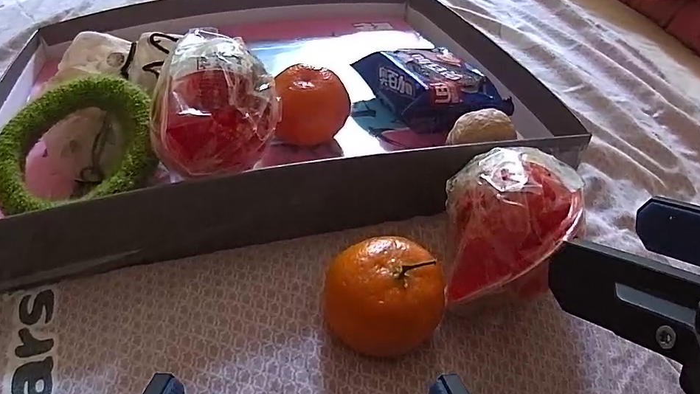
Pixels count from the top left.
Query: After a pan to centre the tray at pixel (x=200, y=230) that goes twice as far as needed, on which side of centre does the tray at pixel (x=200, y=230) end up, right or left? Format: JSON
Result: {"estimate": "right"}
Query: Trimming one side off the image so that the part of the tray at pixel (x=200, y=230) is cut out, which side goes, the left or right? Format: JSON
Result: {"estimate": "left"}
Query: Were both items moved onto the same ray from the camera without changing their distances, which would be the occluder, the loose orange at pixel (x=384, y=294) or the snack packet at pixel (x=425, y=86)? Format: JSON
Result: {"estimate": "the loose orange"}
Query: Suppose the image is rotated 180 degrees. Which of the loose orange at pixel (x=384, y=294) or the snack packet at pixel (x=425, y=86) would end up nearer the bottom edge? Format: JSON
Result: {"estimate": "the snack packet"}
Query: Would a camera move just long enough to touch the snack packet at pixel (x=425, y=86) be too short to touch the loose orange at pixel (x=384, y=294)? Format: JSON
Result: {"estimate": "no"}
